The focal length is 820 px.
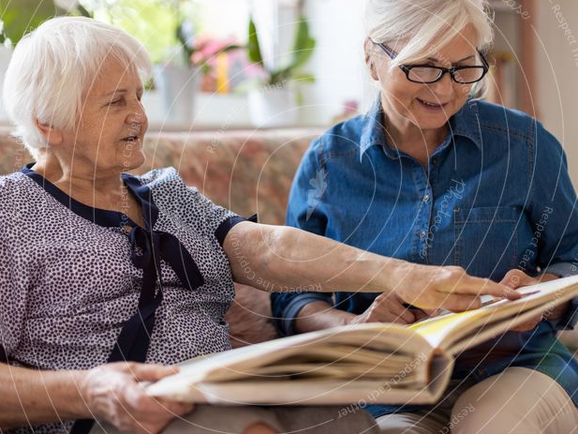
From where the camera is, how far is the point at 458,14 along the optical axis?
123 centimetres

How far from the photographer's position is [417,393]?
896mm

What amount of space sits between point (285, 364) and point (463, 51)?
59 cm

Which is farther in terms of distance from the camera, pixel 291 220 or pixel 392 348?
pixel 291 220

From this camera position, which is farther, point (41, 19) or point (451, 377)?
point (41, 19)

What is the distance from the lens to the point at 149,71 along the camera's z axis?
1.21 metres

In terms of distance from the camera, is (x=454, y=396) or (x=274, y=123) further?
(x=274, y=123)

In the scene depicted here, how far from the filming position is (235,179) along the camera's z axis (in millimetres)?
1668

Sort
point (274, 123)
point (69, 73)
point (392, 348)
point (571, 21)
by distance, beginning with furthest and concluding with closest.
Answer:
1. point (571, 21)
2. point (274, 123)
3. point (69, 73)
4. point (392, 348)

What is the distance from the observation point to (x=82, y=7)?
1600 millimetres

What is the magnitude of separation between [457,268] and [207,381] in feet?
1.34

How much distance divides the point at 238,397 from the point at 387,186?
0.57m

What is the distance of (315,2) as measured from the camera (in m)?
2.55

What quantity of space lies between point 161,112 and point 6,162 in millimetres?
713

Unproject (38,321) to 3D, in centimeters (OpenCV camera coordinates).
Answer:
(-33, 14, 108)

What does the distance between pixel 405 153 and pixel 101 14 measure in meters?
0.87

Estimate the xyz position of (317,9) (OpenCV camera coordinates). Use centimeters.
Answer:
(9, -65, 255)

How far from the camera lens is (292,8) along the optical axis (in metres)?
2.60

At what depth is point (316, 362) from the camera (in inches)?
36.2

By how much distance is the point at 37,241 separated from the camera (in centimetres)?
109

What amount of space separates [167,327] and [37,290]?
180 mm

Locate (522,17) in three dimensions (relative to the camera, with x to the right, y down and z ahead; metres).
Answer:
(0.90, -0.77, 3.13)

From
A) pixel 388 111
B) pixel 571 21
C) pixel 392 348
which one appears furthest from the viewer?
pixel 571 21
